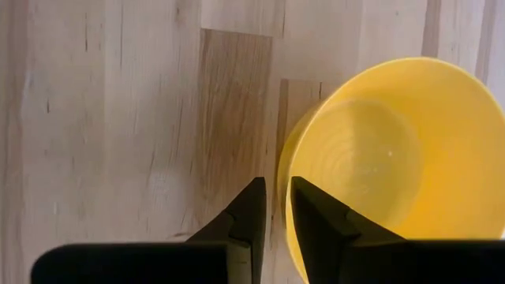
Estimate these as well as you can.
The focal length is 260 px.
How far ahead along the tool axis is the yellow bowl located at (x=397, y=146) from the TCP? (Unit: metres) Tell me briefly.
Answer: 0.047 m from the fingertips.
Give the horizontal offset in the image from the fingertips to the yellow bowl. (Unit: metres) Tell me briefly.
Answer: Roughly 0.076 m right for the yellow bowl.
